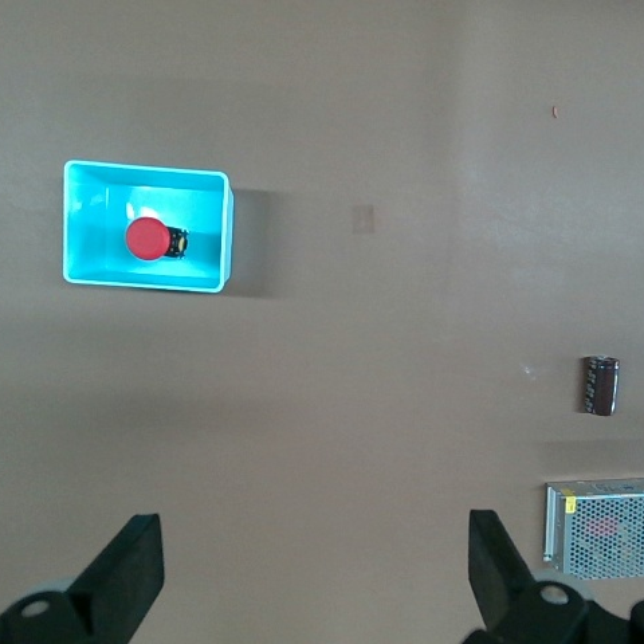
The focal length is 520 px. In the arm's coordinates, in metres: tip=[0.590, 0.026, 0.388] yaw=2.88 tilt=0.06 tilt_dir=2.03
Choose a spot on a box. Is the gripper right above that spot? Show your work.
Box: at (82, 222)
Going straight down, the gripper lands at: (327, 336)
Error right in the image ≈ -0.227 m
Error up in the image ≈ 0.122 m
Image right, in the arm's axes = (cos(yaw), sin(yaw)) = (cos(2.88), sin(2.88)) = (-0.966, 0.259)
Image up, in the arm's axes = (-sin(yaw), cos(yaw)) = (-0.259, -0.966)
Move = error right × image right + error up × image up = -0.227 × (-0.966, 0.259) + 0.122 × (-0.259, -0.966) = (0.188, -0.177) m
Goal = tip + move = (0.590, 0.026) + (0.188, -0.177) = (0.778, -0.151) m
Length of the move = √(0.188² + (-0.177)²) = 0.258 m
Lined up (within 0.02 m)? 0.258 ≥ 0.02, so no
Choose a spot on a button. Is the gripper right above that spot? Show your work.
Button: at (145, 238)
Going straight down, the gripper lands at: (327, 336)
Error right in the image ≈ -0.157 m
Error up in the image ≈ 0.105 m
Image right, in the arm's axes = (cos(yaw), sin(yaw)) = (cos(2.88), sin(2.88)) = (-0.966, 0.259)
Image up, in the arm's axes = (-sin(yaw), cos(yaw)) = (-0.259, -0.966)
Move = error right × image right + error up × image up = -0.157 × (-0.966, 0.259) + 0.105 × (-0.259, -0.966) = (0.124, -0.142) m
Goal = tip + move = (0.590, 0.026) + (0.124, -0.142) = (0.714, -0.116) m
Length of the move = √(0.124² + (-0.142)²) = 0.189 m
Lined up (within 0.02 m)? 0.189 ≥ 0.02, so no
